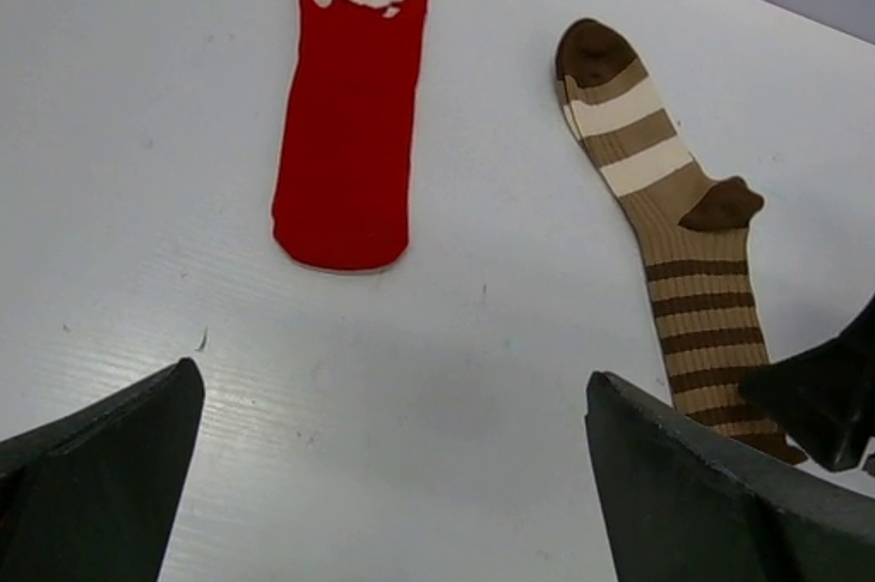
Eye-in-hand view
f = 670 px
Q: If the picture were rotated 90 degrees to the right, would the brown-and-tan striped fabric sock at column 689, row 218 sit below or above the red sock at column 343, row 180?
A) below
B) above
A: A
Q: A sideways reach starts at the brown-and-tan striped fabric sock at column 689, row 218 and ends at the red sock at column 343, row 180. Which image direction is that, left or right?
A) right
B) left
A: B
